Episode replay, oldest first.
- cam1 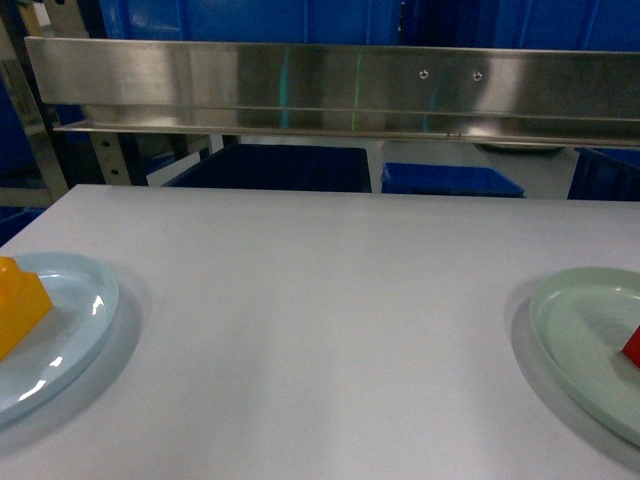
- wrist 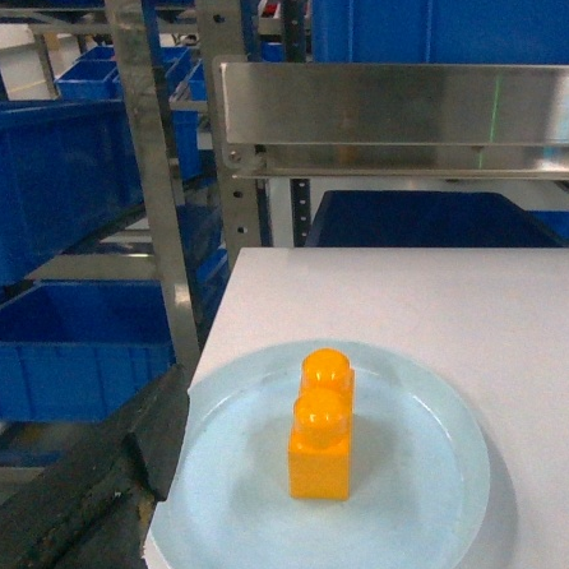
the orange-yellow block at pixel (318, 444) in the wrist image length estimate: 3.1 in.
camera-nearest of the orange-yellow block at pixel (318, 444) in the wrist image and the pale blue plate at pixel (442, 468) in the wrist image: The orange-yellow block.
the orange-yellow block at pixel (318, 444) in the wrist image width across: 1.2 in.
